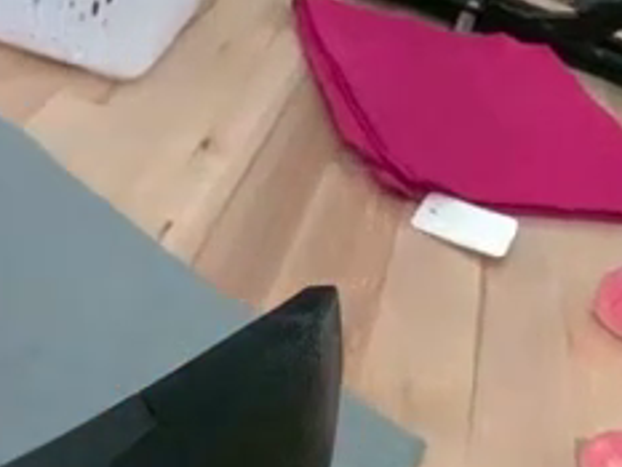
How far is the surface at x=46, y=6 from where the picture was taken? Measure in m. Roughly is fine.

0.44 m

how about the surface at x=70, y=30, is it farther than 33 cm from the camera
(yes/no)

yes

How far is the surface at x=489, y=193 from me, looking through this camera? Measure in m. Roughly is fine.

0.46 m

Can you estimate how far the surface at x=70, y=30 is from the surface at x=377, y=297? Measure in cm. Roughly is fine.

21 cm

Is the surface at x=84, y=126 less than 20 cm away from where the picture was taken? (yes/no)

no

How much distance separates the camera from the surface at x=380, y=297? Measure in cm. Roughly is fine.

37 cm

